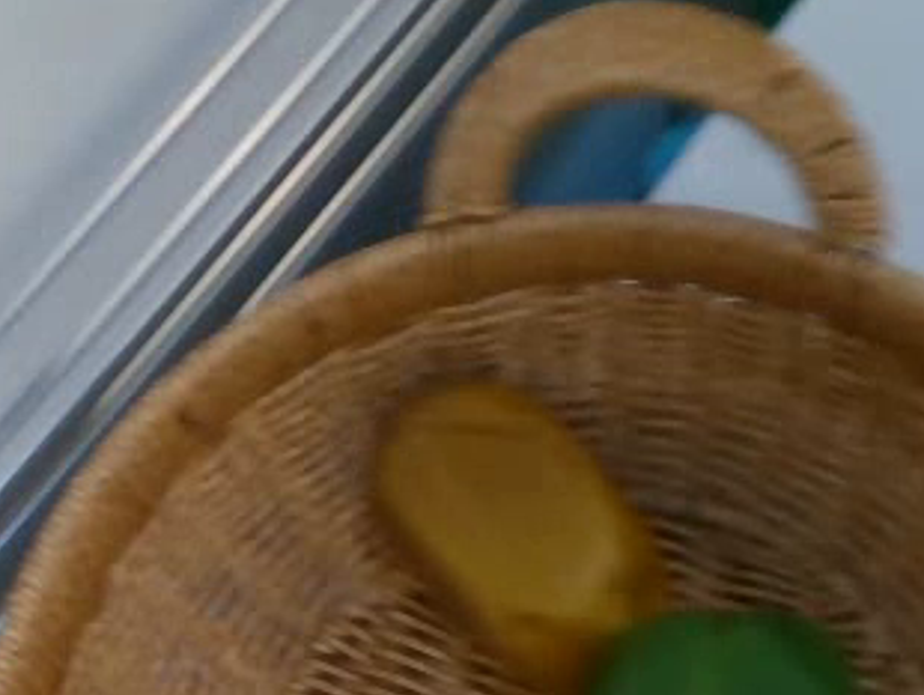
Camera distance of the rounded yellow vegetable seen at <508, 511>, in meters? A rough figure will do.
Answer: 0.43m.
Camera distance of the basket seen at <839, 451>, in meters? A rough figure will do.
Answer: 0.45m.
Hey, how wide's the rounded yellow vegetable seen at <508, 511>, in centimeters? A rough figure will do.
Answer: 5cm.
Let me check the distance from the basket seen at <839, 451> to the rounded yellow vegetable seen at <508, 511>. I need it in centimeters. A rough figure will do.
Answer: 9cm.
